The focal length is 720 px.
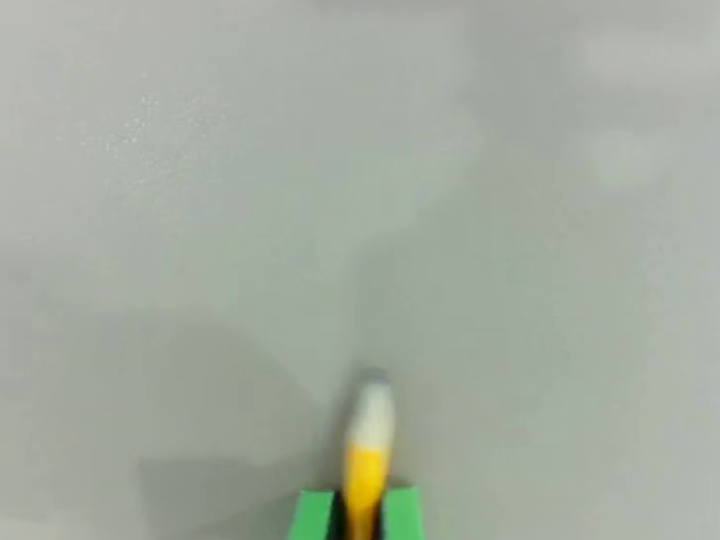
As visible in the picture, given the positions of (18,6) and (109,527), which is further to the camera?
(109,527)

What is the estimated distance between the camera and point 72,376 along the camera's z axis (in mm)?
142

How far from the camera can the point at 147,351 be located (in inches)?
5.55

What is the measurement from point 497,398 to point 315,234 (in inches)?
2.06

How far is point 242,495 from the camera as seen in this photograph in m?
0.152

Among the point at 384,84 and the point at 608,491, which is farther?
the point at 608,491

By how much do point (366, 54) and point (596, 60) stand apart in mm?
44

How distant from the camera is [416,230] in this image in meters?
0.137

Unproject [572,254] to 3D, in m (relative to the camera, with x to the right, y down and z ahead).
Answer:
(0.043, -0.004, 0.140)

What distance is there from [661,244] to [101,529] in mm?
141

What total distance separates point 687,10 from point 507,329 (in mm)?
75

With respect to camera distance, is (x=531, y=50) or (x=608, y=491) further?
(x=608, y=491)

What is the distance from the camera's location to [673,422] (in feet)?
0.505

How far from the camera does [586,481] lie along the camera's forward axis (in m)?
0.157

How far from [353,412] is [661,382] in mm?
70

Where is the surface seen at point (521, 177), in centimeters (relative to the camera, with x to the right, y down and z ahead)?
(3.1, -1.8, 13.5)

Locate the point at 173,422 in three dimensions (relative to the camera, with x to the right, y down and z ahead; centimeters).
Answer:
(-4.0, 3.2, 14.6)

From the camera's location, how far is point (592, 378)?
14.9 centimetres

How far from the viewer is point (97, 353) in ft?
0.461

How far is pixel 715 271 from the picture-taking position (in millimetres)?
143

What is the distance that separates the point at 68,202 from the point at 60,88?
2.2 centimetres
